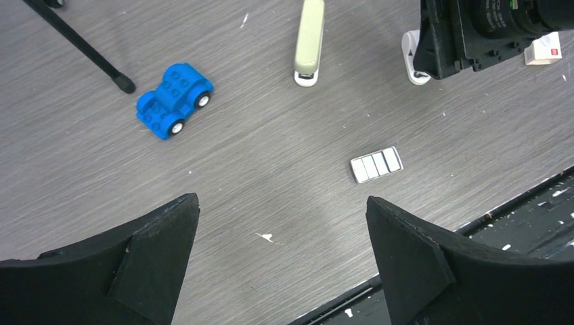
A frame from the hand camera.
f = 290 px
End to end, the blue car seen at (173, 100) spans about 0.094 meters.
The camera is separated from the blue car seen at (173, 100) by 0.349 meters.
